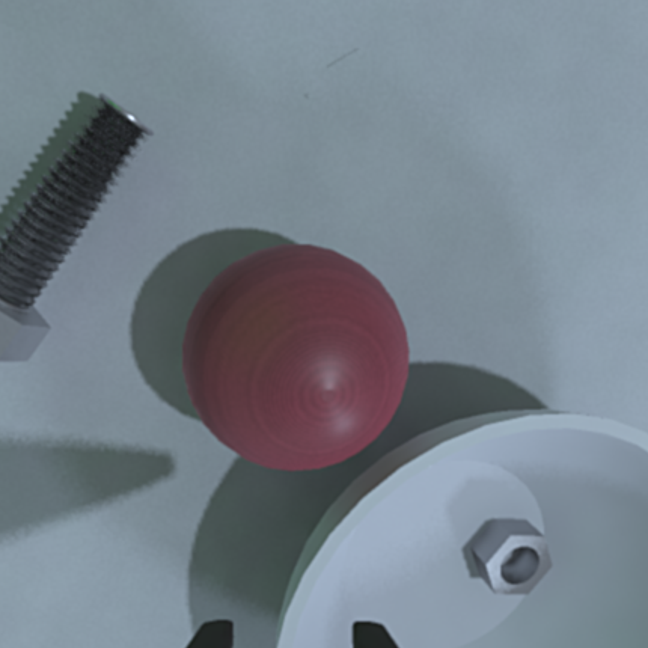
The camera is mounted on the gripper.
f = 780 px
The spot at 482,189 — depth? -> 0.175 metres
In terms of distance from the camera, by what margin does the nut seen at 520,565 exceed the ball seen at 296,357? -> 0.068 metres
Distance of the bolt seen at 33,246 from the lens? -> 0.137 metres
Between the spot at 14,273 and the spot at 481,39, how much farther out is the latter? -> 0.028 metres
